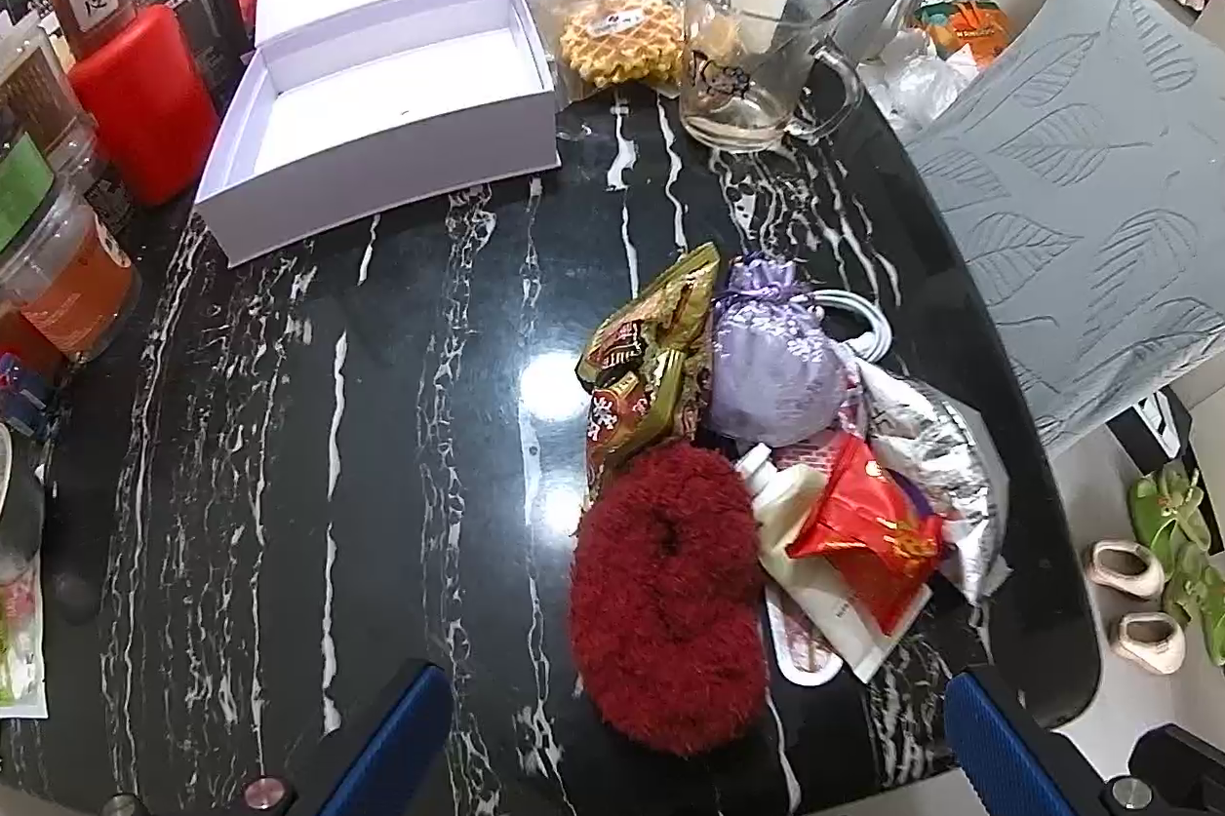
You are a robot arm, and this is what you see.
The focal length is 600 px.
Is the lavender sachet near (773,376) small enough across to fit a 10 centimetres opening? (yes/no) Yes
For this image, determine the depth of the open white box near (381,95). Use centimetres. 33.4 centimetres from the camera.
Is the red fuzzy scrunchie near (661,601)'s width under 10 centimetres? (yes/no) Yes
